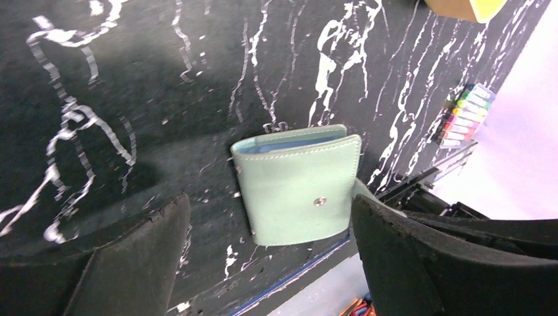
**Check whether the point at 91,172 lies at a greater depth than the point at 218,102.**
Nope

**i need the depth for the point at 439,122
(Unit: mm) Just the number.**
412

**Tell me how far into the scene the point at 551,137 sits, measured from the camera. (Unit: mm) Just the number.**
526

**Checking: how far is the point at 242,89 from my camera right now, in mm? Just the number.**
161

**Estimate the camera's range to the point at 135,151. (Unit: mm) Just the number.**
139

